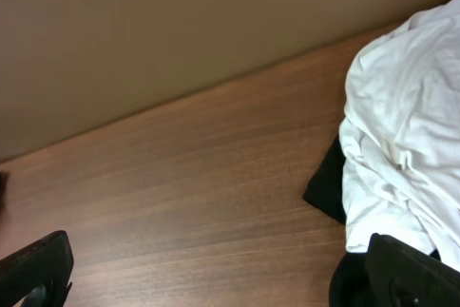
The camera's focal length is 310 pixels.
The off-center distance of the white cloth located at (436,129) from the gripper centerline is 0.21m right.
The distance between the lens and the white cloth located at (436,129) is 0.31m.
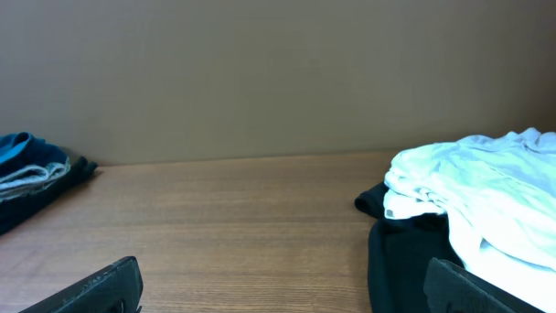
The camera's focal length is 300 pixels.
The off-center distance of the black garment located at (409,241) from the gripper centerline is 0.13m right.
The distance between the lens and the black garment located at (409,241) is 0.33m.
